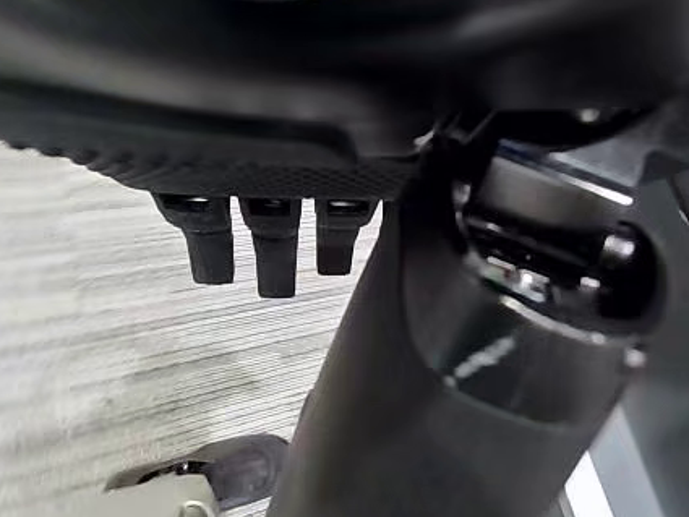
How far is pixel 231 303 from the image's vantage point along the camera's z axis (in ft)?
2.069

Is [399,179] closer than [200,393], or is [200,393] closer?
[399,179]

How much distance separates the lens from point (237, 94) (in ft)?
0.203

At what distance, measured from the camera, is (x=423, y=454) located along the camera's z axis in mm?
77

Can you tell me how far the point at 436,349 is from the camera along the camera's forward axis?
0.070 meters

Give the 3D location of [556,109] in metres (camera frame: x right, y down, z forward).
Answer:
(0.027, -0.019, 0.062)

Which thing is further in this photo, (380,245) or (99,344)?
(99,344)

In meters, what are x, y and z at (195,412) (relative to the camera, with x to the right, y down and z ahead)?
(-0.173, 0.178, 0.573)

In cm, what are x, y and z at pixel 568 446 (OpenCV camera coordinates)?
(3.2, 2.7, 6.9)

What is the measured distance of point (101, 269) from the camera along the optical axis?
609 millimetres

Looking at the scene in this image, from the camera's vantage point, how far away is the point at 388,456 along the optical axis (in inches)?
3.18

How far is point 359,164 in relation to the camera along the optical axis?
74mm

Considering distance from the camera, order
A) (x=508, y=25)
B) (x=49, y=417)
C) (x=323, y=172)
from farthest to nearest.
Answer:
1. (x=49, y=417)
2. (x=323, y=172)
3. (x=508, y=25)

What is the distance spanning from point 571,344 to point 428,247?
0.023 metres

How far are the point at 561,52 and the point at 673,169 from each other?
0.106 feet

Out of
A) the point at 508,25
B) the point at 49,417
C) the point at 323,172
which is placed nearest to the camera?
the point at 508,25

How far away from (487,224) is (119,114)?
0.052m

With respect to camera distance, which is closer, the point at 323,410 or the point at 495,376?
the point at 495,376

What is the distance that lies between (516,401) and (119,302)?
2.001 ft

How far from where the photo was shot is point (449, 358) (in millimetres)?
69

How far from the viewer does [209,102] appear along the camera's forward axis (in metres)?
0.063

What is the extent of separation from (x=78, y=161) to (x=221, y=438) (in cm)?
54.8

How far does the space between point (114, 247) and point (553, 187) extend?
64.1cm
